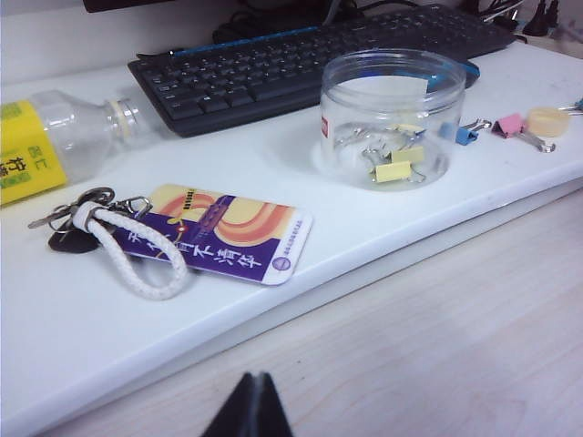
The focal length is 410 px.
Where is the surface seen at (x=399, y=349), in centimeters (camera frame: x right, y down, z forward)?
(6.2, 8.1, 25.8)

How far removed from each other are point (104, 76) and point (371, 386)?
46.7 cm

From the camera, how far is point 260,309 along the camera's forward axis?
8.83 inches

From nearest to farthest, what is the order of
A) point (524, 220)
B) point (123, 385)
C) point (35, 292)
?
point (123, 385), point (35, 292), point (524, 220)

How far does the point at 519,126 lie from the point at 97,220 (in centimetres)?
32.8

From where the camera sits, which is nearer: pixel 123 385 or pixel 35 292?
pixel 123 385

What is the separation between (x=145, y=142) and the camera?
362 millimetres

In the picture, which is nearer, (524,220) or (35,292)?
(35,292)

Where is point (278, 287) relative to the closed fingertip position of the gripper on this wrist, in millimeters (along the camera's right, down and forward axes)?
(-2, -1, 132)

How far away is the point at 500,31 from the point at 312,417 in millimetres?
508

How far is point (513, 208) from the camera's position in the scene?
0.32 m

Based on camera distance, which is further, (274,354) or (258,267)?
(274,354)

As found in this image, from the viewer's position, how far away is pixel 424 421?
0.730 feet

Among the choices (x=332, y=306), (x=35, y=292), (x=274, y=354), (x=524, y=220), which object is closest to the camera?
(x=35, y=292)

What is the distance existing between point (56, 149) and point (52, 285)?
10.5 centimetres

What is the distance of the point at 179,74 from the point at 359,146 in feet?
0.74

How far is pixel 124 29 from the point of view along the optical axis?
52.2cm

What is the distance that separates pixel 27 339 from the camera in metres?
0.20

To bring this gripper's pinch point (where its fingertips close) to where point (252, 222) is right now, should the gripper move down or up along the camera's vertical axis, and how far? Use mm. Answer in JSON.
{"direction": "up", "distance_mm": 36}

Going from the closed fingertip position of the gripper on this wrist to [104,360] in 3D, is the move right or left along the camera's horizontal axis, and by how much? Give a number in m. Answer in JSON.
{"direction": "left", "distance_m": 0.081}

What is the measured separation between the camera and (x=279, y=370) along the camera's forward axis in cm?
24.8

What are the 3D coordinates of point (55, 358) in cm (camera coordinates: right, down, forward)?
(-11.4, 6.5, 19.4)

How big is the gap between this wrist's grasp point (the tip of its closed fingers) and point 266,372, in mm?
162

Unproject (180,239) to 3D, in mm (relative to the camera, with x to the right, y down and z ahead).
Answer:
(-70, 12, 245)

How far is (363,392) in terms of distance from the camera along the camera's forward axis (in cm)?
23.6

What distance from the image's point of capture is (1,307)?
0.22 m

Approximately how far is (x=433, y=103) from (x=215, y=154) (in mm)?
175
